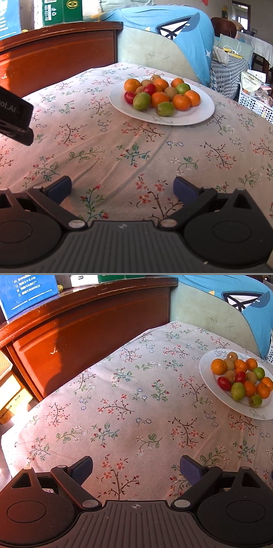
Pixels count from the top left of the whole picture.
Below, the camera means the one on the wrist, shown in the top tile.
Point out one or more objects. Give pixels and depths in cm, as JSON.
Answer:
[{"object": "tablecloth", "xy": [125, 151], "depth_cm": 19.2}]

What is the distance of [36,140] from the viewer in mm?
199

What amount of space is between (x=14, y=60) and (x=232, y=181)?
1.612 feet

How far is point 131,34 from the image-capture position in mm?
439

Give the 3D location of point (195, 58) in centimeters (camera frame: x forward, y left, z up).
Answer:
(35.0, -15.6, 20.1)

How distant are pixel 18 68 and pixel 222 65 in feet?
2.60

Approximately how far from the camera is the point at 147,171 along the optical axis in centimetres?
16.8

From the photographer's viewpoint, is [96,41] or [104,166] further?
[96,41]

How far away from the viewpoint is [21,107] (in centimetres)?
7.9

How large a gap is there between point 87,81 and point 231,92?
0.85 m

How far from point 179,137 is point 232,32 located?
209.3 centimetres

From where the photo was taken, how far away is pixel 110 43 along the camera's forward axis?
0.46 metres

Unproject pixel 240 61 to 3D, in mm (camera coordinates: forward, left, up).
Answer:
(1109, -1007, 713)

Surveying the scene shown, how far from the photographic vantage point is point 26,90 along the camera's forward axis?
32.8 cm

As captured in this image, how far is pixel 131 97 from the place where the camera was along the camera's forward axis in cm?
26.8

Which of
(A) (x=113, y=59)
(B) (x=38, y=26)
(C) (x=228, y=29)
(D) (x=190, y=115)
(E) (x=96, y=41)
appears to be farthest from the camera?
(C) (x=228, y=29)

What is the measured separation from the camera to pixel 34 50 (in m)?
0.29

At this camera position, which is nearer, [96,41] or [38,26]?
[38,26]
